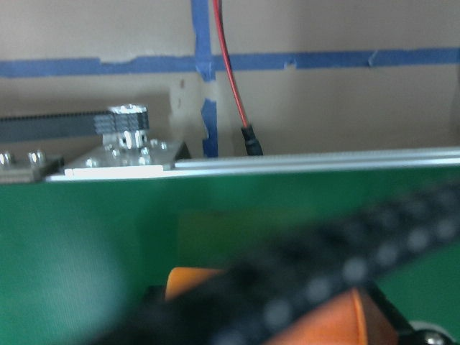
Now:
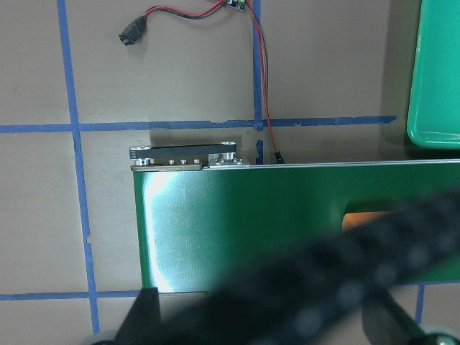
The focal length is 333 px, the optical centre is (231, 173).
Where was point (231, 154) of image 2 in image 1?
[135, 135]
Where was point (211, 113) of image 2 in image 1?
[99, 42]
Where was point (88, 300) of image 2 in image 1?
out of view
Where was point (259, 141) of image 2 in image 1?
[207, 102]
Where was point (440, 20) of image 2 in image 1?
out of view
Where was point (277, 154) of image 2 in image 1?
[247, 130]
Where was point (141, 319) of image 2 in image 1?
on the gripper
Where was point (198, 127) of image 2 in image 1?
[72, 73]
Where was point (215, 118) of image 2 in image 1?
[108, 53]
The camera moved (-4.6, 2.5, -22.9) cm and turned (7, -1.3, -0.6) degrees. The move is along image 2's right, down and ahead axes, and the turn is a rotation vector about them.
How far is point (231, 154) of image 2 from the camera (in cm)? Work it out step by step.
In image 1: (135, 135)
Lens distortion: small
With the camera's turn undone = (135, 135) rotated by (-7, 1.3, 0.6) degrees = (144, 175)
Parallax in x = 144 - 231 = -87 px
Pixels from centre = 144 - 231 = -87 px
Depth = (focal length * move right - pixels from centre * move ahead) / parallax = (333 * (-4.6) - (-87) * (-22.9)) / (-87) = (-1531.8 - 1992.3) / (-87) = -3524.1 / (-87) = 40.5 cm
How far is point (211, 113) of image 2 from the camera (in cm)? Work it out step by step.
In image 1: (99, 42)
Lens distortion: small
With the camera's turn undone = (99, 42) rotated by (-7, 1.3, 0.6) degrees = (114, 87)
Parallax in x = 114 - 211 = -97 px
Pixels from centre = 114 - 231 = -117 px
Depth = (focal length * move right - pixels from centre * move ahead) / parallax = (333 * (-4.6) - (-117) * (-22.9)) / (-97) = (-1531.8 - 2679.3) / (-97) = -4211.1 / (-97) = 43.4 cm
